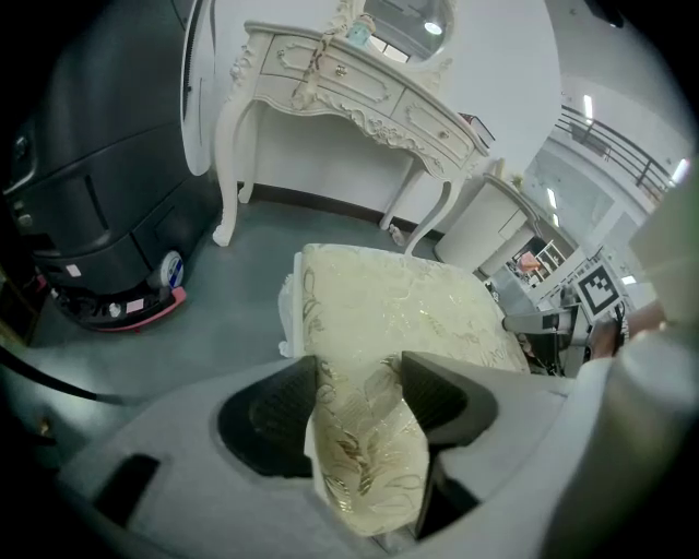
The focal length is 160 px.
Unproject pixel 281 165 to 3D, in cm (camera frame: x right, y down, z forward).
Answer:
(-39.7, -61.5, 76.0)

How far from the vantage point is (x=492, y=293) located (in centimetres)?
116.5

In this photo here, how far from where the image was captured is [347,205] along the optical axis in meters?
1.070

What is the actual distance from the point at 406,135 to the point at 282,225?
69.2 centimetres

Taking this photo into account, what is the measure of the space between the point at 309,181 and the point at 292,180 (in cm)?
10.3

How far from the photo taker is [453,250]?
3.859ft

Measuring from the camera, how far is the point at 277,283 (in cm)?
59.5

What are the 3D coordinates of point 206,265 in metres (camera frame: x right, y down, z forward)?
(-0.547, -0.043, 0.497)

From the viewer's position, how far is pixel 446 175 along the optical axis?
0.575 m

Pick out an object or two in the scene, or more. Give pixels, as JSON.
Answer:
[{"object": "dark machine", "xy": [87, 195]}, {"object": "white carved dressing table", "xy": [351, 83]}]

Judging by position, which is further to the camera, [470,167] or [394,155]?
[394,155]

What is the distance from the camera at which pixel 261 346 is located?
1.426ft

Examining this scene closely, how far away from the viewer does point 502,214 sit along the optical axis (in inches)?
32.94

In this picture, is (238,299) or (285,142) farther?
(285,142)

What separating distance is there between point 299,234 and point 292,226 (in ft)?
0.239

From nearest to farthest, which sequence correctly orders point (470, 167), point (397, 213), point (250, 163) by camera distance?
point (470, 167)
point (250, 163)
point (397, 213)

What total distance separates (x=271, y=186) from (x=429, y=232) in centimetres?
135.7

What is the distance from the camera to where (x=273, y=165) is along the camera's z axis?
748mm
